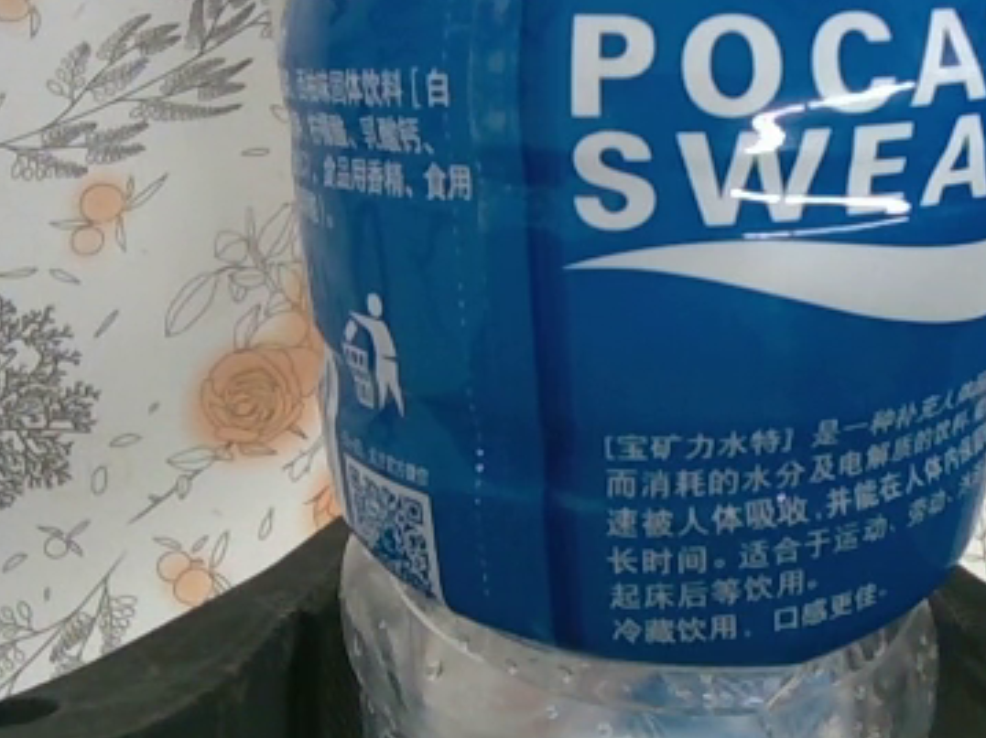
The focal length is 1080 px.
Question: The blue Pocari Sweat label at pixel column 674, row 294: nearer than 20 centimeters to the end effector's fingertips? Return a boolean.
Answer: True

